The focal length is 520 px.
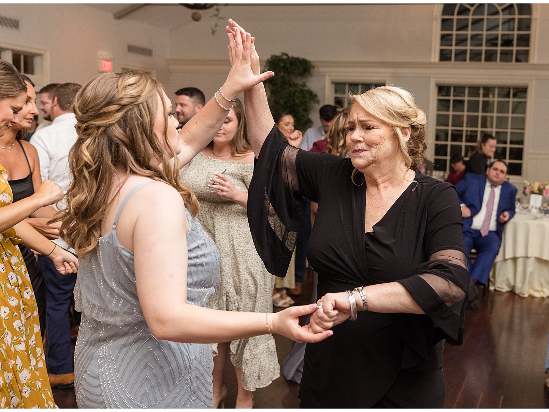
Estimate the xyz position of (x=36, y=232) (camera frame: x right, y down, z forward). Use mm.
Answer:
(-992, 110, 2191)

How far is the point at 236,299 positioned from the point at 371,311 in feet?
4.01

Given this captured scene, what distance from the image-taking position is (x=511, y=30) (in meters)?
9.66

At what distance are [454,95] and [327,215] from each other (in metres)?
9.37

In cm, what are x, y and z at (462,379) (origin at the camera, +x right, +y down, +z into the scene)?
(123, 113, 339)

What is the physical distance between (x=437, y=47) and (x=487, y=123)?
176 centimetres

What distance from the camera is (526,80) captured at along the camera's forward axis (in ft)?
31.4

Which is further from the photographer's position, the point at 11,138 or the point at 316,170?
the point at 11,138

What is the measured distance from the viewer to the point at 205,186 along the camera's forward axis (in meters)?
2.72

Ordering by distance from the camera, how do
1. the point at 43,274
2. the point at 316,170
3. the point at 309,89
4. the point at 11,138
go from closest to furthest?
the point at 316,170, the point at 11,138, the point at 43,274, the point at 309,89

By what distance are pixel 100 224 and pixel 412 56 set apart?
9.70 metres

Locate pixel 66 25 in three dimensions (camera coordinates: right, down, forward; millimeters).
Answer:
(-3234, -2811, 8159)

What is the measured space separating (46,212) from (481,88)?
30.6 feet

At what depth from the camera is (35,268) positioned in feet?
8.35

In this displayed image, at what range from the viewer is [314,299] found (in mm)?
3377

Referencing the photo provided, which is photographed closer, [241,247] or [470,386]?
[241,247]

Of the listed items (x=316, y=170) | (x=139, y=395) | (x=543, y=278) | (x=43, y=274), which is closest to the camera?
(x=139, y=395)

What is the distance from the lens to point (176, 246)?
1167 millimetres

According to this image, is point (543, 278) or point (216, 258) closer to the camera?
point (216, 258)

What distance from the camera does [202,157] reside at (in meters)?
2.84

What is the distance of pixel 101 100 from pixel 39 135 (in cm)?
215

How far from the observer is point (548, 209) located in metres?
5.84

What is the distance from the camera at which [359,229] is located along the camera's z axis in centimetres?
166
